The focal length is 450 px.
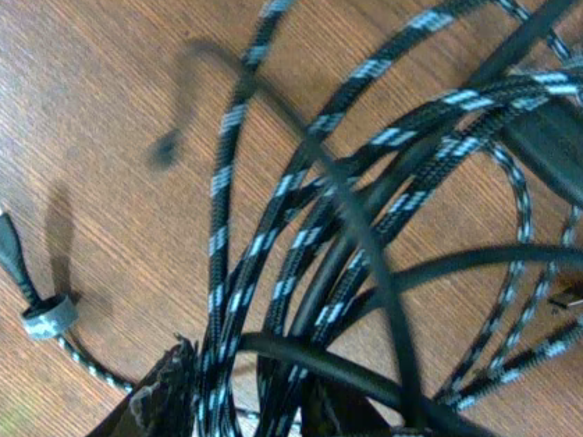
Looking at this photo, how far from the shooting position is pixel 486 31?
0.227m

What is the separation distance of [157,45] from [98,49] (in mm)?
29

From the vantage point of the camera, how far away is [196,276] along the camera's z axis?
9.14 inches

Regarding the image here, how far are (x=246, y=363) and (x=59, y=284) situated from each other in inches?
4.17

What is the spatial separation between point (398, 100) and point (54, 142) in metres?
0.172

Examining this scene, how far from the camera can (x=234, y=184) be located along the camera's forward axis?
227 mm

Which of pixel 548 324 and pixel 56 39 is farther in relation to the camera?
pixel 548 324

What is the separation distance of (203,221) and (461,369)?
15.7cm

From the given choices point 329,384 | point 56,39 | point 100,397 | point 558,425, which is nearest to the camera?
point 329,384

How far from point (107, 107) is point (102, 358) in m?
0.131

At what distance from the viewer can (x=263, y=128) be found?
0.224 meters

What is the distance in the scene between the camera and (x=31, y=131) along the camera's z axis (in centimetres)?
21.3

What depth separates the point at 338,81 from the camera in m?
0.224

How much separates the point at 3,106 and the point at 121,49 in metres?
0.065

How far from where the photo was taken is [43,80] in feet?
0.688

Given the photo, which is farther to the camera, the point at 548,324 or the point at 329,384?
the point at 548,324

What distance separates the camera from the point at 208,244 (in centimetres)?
23.0

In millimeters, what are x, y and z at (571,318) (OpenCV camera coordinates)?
(150, 54, 254)

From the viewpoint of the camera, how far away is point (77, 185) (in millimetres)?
219

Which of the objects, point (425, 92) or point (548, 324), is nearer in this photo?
point (425, 92)

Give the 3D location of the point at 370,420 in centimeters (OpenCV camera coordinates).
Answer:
(1.1, 3.0, 6.7)

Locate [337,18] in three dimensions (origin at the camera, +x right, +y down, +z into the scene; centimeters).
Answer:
(2.2, -9.7, 21.9)

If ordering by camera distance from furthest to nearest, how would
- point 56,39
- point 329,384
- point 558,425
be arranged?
point 558,425 > point 56,39 > point 329,384
